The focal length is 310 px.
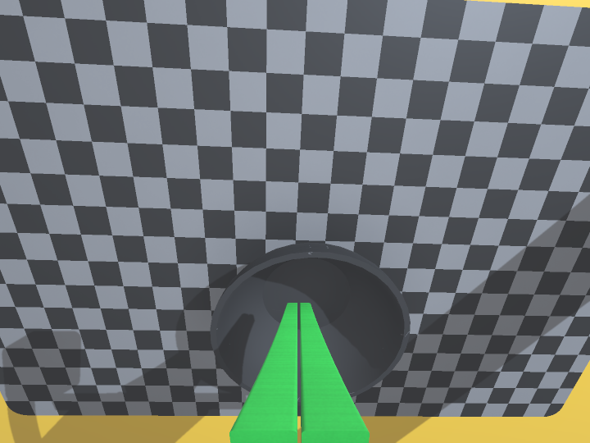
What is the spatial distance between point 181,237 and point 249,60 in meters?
0.100

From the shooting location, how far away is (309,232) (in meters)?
0.175

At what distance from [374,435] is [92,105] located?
0.990 ft

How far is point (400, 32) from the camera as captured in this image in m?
0.136

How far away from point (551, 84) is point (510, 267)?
103 millimetres

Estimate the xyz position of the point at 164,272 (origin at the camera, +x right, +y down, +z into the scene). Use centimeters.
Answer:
(-7.9, 3.1, 18.3)

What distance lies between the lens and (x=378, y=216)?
0.172m

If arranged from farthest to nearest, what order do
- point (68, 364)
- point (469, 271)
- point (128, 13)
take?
point (68, 364)
point (469, 271)
point (128, 13)

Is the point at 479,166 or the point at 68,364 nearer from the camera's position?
the point at 479,166

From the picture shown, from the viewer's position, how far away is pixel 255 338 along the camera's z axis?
0.186 metres

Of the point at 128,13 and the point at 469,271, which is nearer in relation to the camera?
the point at 128,13

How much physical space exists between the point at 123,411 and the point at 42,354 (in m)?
0.072

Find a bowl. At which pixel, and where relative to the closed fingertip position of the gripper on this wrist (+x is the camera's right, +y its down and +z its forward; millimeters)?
(337, 302), offset (25, 11, 49)

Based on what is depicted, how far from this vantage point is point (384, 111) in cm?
15.0

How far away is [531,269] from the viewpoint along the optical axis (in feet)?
0.621

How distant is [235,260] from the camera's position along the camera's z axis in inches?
7.14

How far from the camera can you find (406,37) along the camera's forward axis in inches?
5.40

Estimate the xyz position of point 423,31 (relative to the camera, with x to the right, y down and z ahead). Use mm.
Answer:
(57, -85, 137)
